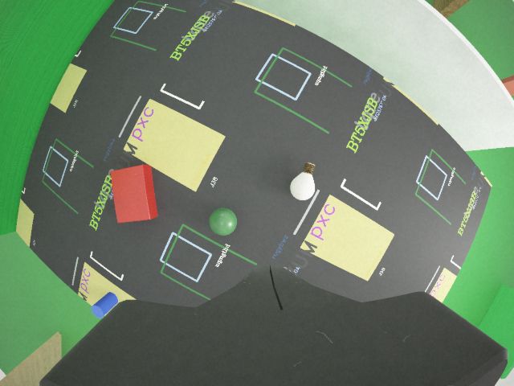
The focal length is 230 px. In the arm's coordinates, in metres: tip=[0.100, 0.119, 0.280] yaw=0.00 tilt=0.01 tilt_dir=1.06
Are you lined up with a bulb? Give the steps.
Bulb: pixel (303, 183)
Going straight down, the gripper lands at: (259, 214)
Gap right in the image ≈ 0.064 m
Gap up in the image ≈ 0.051 m
Image right, in the arm's axes = (cos(yaw), sin(yaw)) = (cos(0.00), sin(0.00)) = (1.000, 0.000)
Image up, in the arm's axes = (-sin(yaw), cos(yaw)) = (0.000, 1.000)
Move = gap right × image right + gap up × image up = 0.064 × (1.000, 0.000) + 0.051 × (0.000, 1.000) = (0.064, 0.051) m
Goal = tip + move = (0.100, 0.119) + (0.064, 0.051) = (0.164, 0.170) m
Distance to move = √(0.064² + 0.051²) = 0.082 m
Lined up (within 0.02 m)? 0.082 ≥ 0.02, so no
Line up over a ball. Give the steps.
Ball: pixel (222, 221)
Going straight down, the gripper lands at: (259, 214)
Gap right in the image ≈ -0.054 m
Gap up in the image ≈ -0.005 m
Image right, in the arm's axes = (cos(yaw), sin(yaw)) = (cos(0.00), sin(0.00)) = (1.000, 0.000)
Image up, in the arm's axes = (-sin(yaw), cos(yaw)) = (0.000, 1.000)
Move = gap right × image right + gap up × image up = -0.054 × (1.000, 0.000) + (-0.005) × (0.000, 1.000) = (-0.054, -0.005) m
Goal = tip + move = (0.100, 0.119) + (-0.054, -0.005) = (0.046, 0.114) m
Distance to move = √((-0.054)² + (-0.005)²) = 0.054 m
Already lined up (within 0.02 m)? 0.054 ≥ 0.02, so no
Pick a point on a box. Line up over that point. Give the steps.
Box: pixel (133, 194)
Going straight down, the gripper lands at: (259, 214)
Gap right in the image ≈ -0.203 m
Gap up in the image ≈ 0.032 m
Image right, in the arm's axes = (cos(yaw), sin(yaw)) = (cos(0.00), sin(0.00)) = (1.000, 0.000)
Image up, in the arm's axes = (-sin(yaw), cos(yaw)) = (0.000, 1.000)
Move = gap right × image right + gap up × image up = -0.203 × (1.000, 0.000) + 0.032 × (0.000, 1.000) = (-0.203, 0.032) m
Goal = tip + move = (0.100, 0.119) + (-0.203, 0.032) = (-0.103, 0.151) m
Distance to move = √((-0.203)² + 0.032²) = 0.206 m
Already lined up (within 0.02 m)? 0.206 ≥ 0.02, so no
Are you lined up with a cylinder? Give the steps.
Cylinder: pixel (104, 305)
Going straight down, the gripper lands at: (259, 214)
Gap right in the image ≈ -0.291 m
Gap up in the image ≈ -0.179 m
Image right, in the arm's axes = (cos(yaw), sin(yaw)) = (cos(0.00), sin(0.00)) = (1.000, 0.000)
Image up, in the arm's axes = (-sin(yaw), cos(yaw)) = (0.000, 1.000)
Move = gap right × image right + gap up × image up = -0.291 × (1.000, 0.000) + (-0.179) × (0.000, 1.000) = (-0.291, -0.179) m
Goal = tip + move = (0.100, 0.119) + (-0.291, -0.179) = (-0.191, -0.060) m
Distance to move = √((-0.291)² + (-0.179)²) = 0.342 m
Lined up (within 0.02 m)? 0.342 ≥ 0.02, so no
